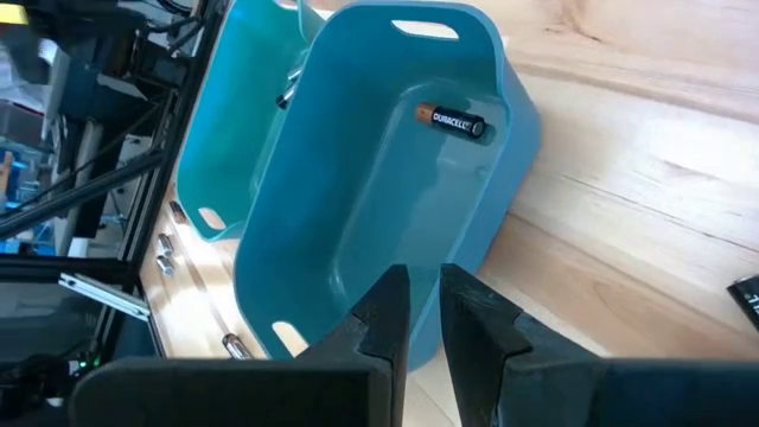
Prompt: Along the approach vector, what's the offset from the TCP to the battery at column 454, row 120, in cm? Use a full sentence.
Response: The gripper's remaining advance to be level with the battery at column 454, row 120 is 14.9 cm.

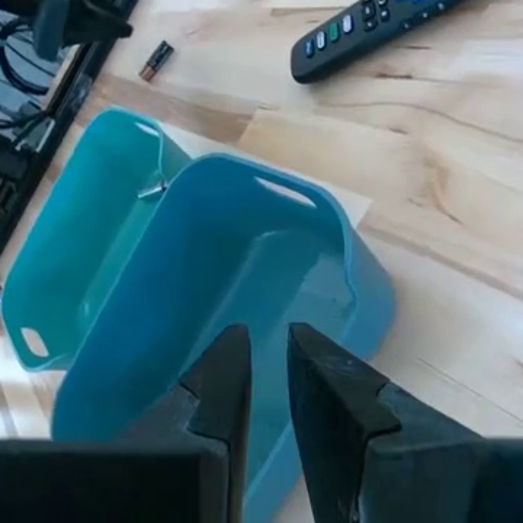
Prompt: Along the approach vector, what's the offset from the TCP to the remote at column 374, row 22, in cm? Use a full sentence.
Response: The gripper's remaining advance to be level with the remote at column 374, row 22 is 24.6 cm.

